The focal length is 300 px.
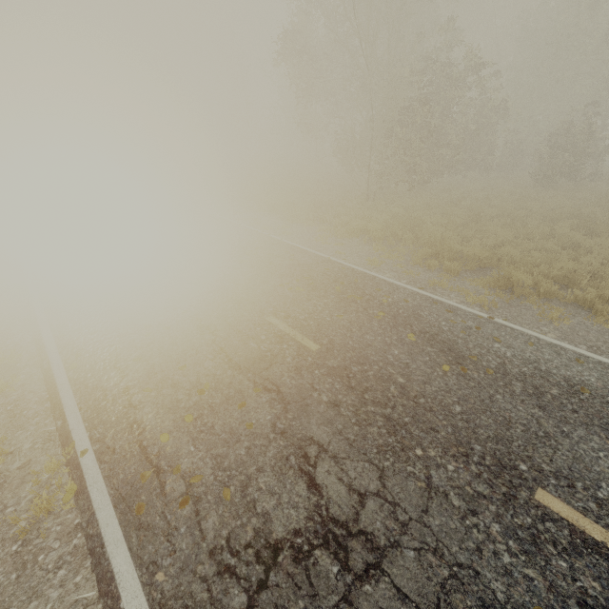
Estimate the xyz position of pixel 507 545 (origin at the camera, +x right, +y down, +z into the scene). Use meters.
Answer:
(2.01, 2.39, 3.01)

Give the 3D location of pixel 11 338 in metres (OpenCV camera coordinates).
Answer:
(-6.25, 0.72, 6.50)

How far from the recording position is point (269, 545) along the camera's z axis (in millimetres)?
3086

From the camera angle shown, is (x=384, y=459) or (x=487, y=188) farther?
(x=487, y=188)

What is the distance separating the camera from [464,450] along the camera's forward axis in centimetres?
387

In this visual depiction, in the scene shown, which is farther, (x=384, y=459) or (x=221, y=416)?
(x=221, y=416)

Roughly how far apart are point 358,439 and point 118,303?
6.36 metres

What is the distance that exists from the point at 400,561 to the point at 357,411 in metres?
1.76

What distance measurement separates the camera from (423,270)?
9.17 m

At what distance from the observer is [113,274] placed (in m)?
8.63

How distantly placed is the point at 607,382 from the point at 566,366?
0.54 m

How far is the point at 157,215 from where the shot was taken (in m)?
14.0

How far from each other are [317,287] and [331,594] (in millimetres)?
5868

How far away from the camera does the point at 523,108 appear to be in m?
23.6

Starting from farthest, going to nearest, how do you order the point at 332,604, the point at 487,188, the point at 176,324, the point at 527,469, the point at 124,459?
the point at 487,188 → the point at 176,324 → the point at 124,459 → the point at 527,469 → the point at 332,604

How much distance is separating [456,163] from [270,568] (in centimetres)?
2099

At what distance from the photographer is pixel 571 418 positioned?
169 inches

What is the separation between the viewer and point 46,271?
29.7ft

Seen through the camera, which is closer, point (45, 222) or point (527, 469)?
point (527, 469)

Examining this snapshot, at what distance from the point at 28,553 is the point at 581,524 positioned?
19.1 ft

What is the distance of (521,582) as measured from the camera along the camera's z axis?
109 inches

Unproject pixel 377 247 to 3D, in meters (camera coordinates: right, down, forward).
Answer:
(2.54, -1.98, 10.63)

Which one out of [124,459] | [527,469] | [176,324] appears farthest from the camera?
[176,324]
